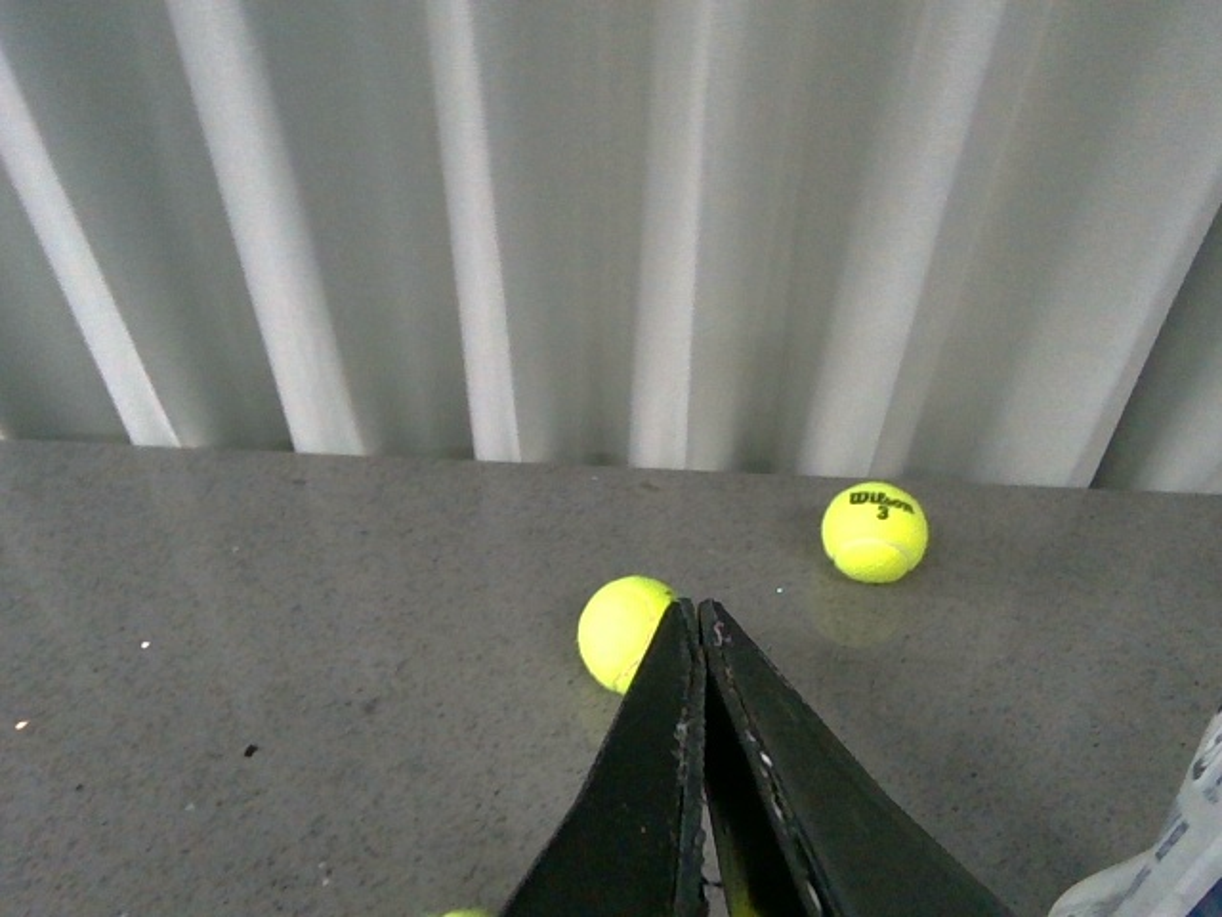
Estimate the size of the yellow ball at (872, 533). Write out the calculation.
Real size ≈ 6.8 cm
Endpoints: (821, 533), (927, 533)
Size in the image = 927 - 821 = 106 px
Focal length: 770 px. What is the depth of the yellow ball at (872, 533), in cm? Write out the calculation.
Distance from the camera = focal length * real size / size in the image = 770 * 6.8 / 106 = 49.4 cm
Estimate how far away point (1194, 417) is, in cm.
59.6
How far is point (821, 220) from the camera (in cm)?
53.6
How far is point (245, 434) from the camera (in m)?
0.673
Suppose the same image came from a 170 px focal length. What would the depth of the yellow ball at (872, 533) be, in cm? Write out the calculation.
Distance from the camera = focal length * real size / size in the image = 170 * 6.8 / 106 = 10.9 cm
